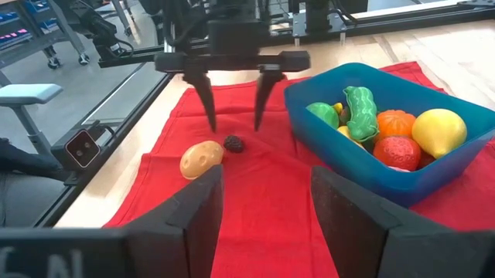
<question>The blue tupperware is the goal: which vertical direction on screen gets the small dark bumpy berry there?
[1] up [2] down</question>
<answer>2</answer>
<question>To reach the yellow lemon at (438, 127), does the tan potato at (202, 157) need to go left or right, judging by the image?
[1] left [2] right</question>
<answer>2</answer>
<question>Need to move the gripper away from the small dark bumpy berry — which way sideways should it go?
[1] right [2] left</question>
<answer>1</answer>
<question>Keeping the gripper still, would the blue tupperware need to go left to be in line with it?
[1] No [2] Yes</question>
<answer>2</answer>
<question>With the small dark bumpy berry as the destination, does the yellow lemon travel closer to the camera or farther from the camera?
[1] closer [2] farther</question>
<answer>2</answer>
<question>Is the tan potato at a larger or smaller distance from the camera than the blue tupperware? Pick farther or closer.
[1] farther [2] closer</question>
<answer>1</answer>
